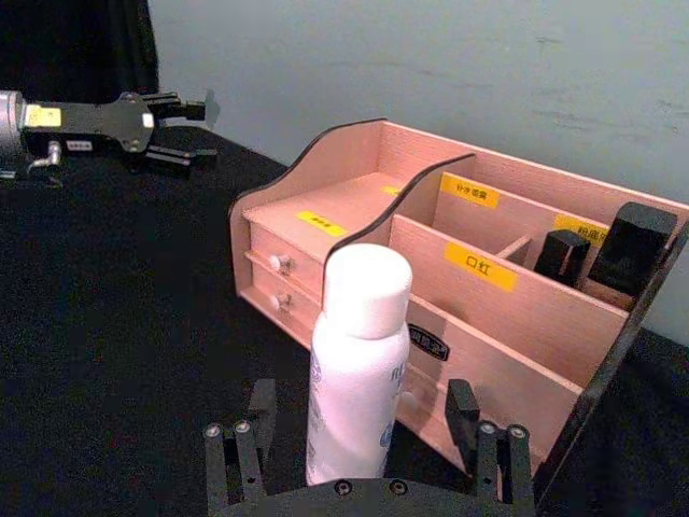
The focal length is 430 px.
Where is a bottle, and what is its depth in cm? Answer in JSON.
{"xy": [360, 344], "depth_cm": 17.2}
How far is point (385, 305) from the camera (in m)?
0.163
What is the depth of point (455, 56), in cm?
44.2
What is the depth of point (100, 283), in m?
0.388
